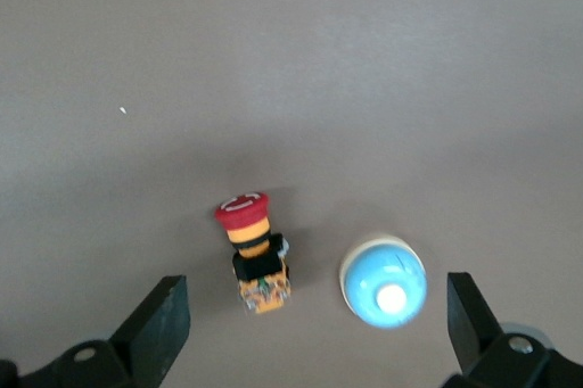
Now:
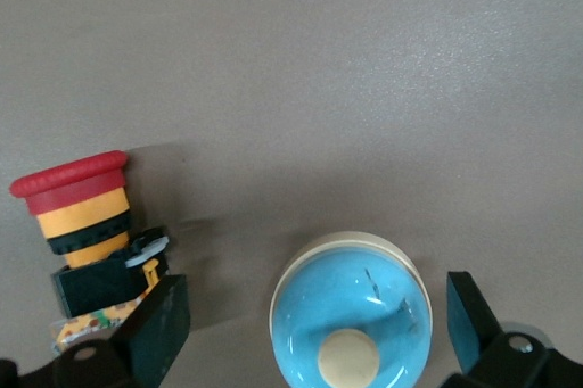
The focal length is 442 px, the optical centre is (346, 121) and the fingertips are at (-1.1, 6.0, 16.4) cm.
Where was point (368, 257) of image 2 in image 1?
[397, 250]
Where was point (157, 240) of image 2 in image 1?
[282, 240]
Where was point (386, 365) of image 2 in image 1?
[408, 300]
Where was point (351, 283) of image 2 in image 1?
[391, 263]
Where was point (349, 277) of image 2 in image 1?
[389, 259]
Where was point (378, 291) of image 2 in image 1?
[404, 267]
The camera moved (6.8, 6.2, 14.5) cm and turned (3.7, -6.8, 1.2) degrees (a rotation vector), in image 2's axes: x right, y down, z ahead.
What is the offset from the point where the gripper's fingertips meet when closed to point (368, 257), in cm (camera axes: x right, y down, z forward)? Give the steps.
Match in image 1: (397, 250)
Lens distortion: small
Corrected for the turn = (397, 250) rotated by (-3.7, 6.8, -1.2) degrees = (456, 283)
Parallax in x = 456 - 368 = 88 px
Pixels from centre = 456 - 346 = 110 px
Depth = (focal length * move right - pixels from centre * move ahead) / parallax = (442 * 6.8 - 110 * 14.5) / 88 = (3005.6 - 1595) / 88 = 1410.6 / 88 = 16.0 cm
Right of the camera = (x - centre x) * depth / focal length = (368 - 346) * 16.0 / 442 = 0.8 cm
Down from the camera = (y - centre y) * depth / focal length = (257 - 121) * 16.0 / 442 = 4.9 cm
From the fingertips = (right, down, depth) - fingertips = (0.8, 4.9, 16.0) - (-1.1, 6.0, 16.4) = (1.9, -1.1, -0.4) cm
Between the fingers? maybe
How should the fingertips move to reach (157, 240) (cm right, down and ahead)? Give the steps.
Match in image 1: (282, 240)
Lens distortion: small
Corrected for the turn = (282, 240) rotated by (-3.7, 6.8, -1.2) degrees = (337, 271)
Parallax in x = 337 - 157 = 180 px
Pixels from centre = 337 - 346 = -9 px
Depth = (focal length * move right - pixels from centre * move ahead) / parallax = (442 * 6.8 - (-9) * 14.5) / 180 = (3005.6 - (-130.5)) / 180 = 3136.1 / 180 = 17.4 cm
Right of the camera = (x - centre x) * depth / focal length = (157 - 346) * 17.4 / 442 = -7.4 cm
Down from the camera = (y - centre y) * depth / focal length = (240 - 121) * 17.4 / 442 = 4.7 cm
From the fingertips = (right, down, depth) - fingertips = (-7.4, 4.7, 17.4) - (-1.1, 6.0, 16.4) = (-6.3, -1.3, 1.0) cm
Between the fingers? no
